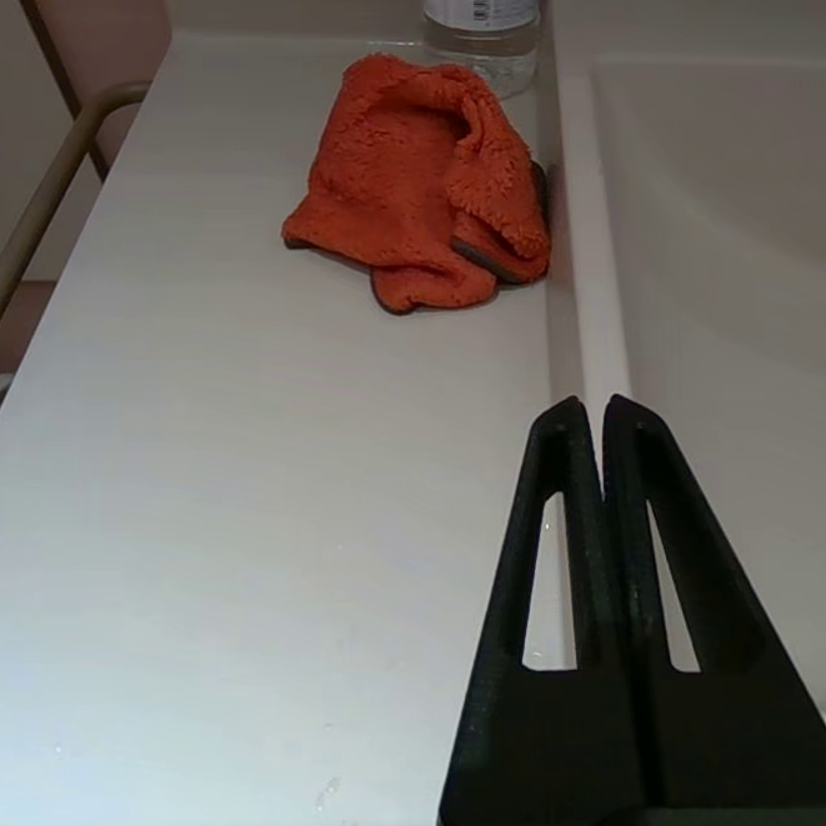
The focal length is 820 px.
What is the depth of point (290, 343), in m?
0.348
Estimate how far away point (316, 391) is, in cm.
33.2
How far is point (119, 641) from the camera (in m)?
0.264
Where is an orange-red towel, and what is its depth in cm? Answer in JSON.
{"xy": [425, 183], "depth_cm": 35.6}
